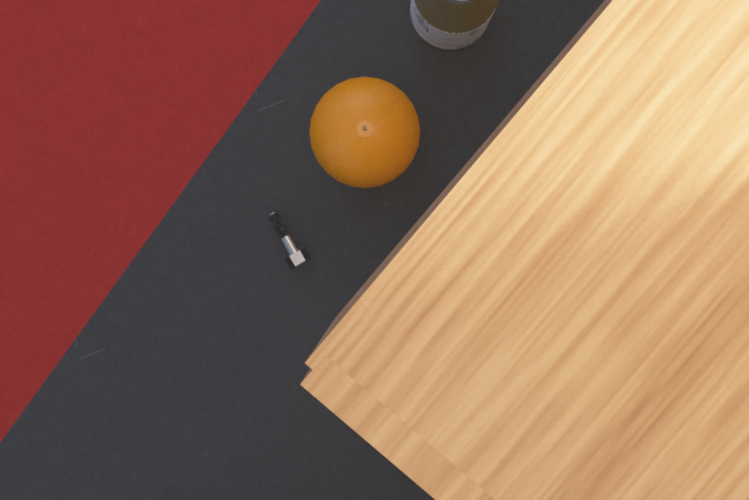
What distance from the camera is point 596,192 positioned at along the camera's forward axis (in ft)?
1.96

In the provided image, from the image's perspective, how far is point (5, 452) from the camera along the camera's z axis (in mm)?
1087

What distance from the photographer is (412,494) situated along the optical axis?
3.567ft

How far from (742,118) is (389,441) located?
0.16m

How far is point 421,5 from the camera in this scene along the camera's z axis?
980mm

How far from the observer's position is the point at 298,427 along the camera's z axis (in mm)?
1087

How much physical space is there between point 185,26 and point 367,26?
895 millimetres

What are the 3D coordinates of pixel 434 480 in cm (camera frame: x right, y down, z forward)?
(2.0, 7.8, 59.7)

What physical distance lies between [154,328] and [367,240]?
142mm

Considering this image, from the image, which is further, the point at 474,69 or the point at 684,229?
the point at 474,69

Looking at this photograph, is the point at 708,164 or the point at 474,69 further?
the point at 474,69

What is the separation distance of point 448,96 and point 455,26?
0.11 meters

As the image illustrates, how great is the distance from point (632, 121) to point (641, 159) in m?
0.01

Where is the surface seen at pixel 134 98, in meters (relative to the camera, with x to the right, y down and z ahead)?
(-0.265, -0.167, 1.953)

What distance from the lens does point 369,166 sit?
1.03 m

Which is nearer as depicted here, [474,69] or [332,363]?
[332,363]

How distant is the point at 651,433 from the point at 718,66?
126 millimetres

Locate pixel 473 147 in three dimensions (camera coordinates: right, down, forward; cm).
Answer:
(6.1, -6.3, 108.8)

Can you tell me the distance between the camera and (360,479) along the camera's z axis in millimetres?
1087

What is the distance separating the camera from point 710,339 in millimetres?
598

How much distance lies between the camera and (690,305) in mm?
598
